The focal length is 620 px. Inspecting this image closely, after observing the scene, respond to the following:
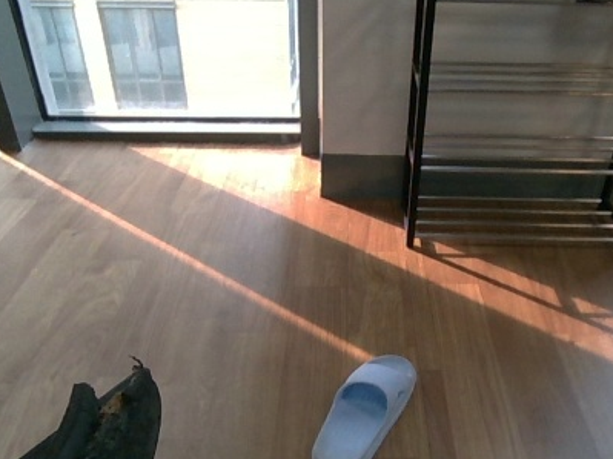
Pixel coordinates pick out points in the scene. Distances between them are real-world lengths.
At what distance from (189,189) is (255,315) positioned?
19.04 inches

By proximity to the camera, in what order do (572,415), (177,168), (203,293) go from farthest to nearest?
(177,168) > (203,293) > (572,415)

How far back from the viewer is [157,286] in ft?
3.506

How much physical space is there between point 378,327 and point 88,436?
0.890m

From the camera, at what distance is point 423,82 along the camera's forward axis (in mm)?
1031

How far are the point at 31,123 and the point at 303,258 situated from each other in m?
0.910

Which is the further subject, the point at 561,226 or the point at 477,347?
the point at 561,226

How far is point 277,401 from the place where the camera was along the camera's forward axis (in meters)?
0.826

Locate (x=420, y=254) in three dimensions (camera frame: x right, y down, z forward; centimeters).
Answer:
(21.2, 4.6, 112.8)

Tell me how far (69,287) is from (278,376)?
1.428 feet

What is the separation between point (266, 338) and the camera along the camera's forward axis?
3.070 feet

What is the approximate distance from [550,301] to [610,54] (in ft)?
1.725

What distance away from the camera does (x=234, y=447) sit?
2.502 feet

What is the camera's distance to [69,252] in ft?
3.845

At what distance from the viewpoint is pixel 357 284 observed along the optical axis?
1052mm

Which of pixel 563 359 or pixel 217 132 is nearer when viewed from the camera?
pixel 563 359

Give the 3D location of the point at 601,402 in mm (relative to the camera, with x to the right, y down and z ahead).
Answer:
(403, 237, 799)

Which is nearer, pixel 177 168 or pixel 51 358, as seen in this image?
pixel 51 358

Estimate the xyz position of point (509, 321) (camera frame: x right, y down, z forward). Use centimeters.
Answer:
(32.2, 14.6, 94.9)

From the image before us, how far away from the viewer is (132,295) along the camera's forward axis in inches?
41.33

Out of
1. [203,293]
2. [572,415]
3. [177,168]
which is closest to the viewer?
[572,415]

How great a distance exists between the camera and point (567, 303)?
3.223 feet

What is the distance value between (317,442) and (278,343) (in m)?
0.220
